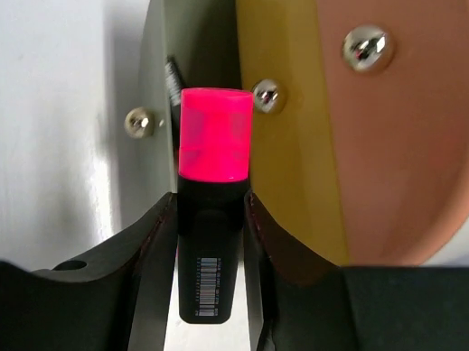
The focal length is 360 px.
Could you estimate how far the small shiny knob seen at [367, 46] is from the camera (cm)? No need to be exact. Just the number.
16
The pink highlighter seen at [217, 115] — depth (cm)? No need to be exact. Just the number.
12
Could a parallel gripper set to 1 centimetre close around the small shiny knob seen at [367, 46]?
No.
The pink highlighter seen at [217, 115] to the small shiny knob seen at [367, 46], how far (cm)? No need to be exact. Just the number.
8
